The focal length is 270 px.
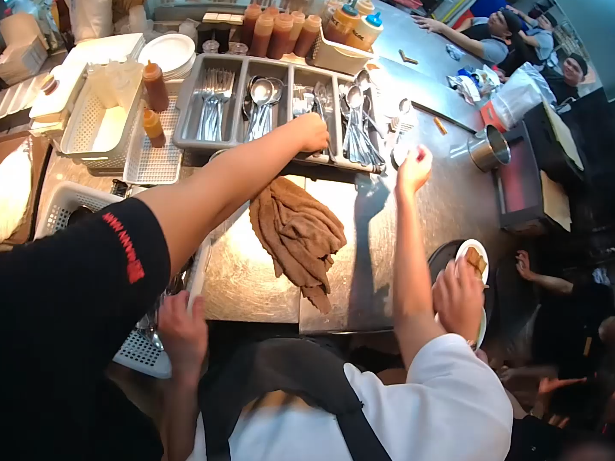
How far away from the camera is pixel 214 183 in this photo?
11.04 inches

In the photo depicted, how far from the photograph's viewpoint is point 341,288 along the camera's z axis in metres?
0.635

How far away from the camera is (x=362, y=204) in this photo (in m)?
0.684

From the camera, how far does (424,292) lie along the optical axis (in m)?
0.436

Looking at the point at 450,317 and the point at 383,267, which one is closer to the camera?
the point at 450,317

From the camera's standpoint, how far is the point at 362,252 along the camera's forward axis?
0.674m

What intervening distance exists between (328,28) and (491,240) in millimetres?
928

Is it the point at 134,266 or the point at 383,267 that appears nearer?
the point at 134,266

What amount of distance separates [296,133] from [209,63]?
36.3 cm

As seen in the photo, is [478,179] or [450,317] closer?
[450,317]

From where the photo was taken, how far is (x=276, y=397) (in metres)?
0.279

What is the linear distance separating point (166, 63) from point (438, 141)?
941mm

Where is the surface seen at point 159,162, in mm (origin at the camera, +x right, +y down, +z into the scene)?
(-347, -165, 542)

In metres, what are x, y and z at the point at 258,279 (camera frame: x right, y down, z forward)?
(-0.109, 0.110, 0.575)

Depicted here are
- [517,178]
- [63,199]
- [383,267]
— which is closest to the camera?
[63,199]

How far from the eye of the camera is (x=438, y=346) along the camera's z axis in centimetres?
29.5

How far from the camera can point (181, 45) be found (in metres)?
0.493

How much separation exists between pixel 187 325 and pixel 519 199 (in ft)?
3.812

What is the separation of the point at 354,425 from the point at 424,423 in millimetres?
69

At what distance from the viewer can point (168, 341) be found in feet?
1.161

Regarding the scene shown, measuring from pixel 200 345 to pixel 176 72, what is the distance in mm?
651

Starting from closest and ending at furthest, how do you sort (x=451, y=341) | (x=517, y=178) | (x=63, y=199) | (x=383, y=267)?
(x=451, y=341) → (x=63, y=199) → (x=383, y=267) → (x=517, y=178)

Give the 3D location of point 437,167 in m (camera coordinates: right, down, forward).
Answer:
(0.446, -0.218, 0.812)
